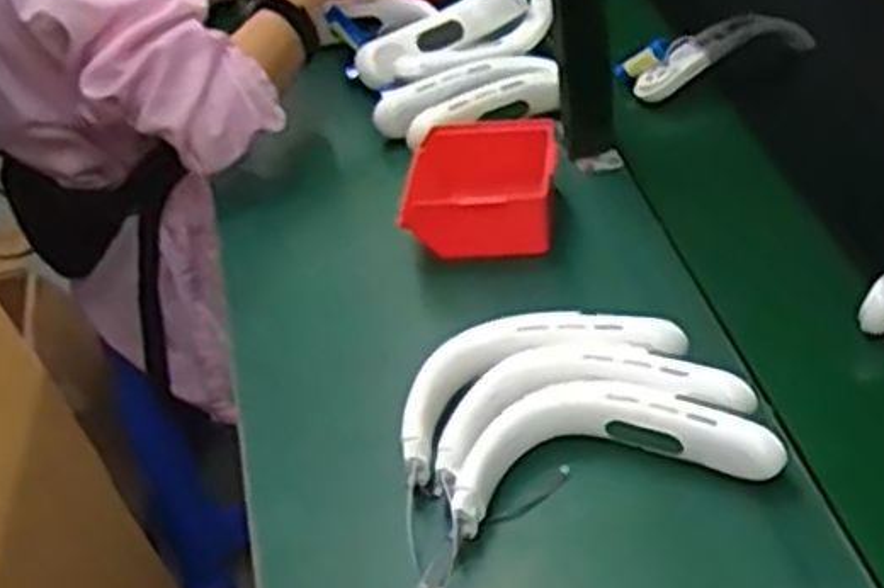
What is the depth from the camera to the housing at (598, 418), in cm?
74.9
